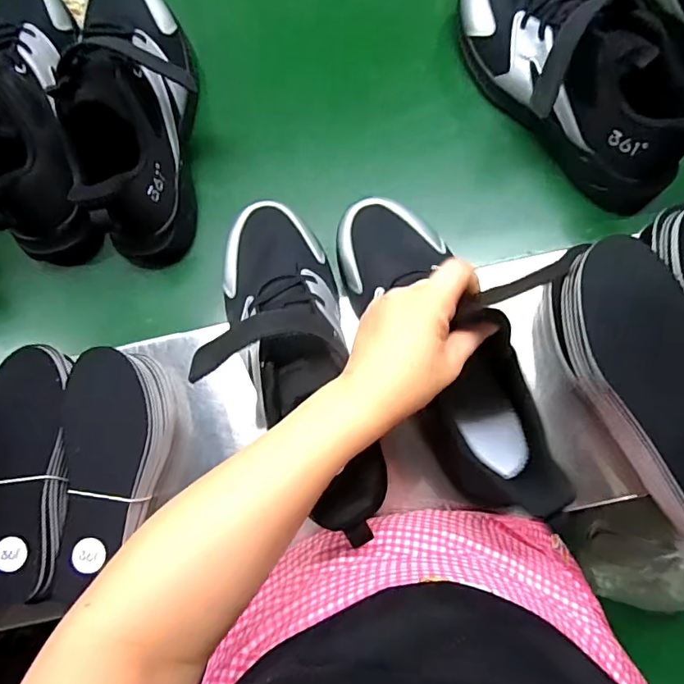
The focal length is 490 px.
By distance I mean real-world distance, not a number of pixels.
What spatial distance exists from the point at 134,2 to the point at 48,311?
1.041ft

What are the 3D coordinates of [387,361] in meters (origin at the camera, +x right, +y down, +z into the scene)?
(0.027, 0.012, 0.289)

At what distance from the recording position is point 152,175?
44.3cm

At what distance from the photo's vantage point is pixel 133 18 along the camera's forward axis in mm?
489

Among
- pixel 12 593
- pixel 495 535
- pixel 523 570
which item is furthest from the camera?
pixel 12 593

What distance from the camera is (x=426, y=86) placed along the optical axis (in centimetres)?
53.4

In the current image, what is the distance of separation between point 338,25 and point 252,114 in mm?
137

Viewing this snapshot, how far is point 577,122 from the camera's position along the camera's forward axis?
0.462 metres

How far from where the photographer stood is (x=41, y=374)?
414 mm

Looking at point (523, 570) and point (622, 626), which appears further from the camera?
point (622, 626)

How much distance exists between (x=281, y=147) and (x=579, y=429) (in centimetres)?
41.5

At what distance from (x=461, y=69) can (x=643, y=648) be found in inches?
56.86

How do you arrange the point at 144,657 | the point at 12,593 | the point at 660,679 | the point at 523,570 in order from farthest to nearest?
the point at 660,679 → the point at 12,593 → the point at 523,570 → the point at 144,657

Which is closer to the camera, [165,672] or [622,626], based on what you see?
[165,672]

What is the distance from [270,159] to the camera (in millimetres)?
520

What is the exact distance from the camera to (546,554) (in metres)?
0.406

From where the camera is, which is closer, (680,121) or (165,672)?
(165,672)

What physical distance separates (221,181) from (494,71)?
0.965 ft

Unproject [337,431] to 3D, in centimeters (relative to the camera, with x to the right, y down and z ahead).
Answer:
(-0.2, 5.1, 27.3)

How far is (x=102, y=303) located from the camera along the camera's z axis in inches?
19.76

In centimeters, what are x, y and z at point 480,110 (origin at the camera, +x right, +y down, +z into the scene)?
(14.4, -24.0, 52.5)

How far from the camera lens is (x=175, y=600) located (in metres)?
0.230

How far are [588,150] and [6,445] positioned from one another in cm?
59.0
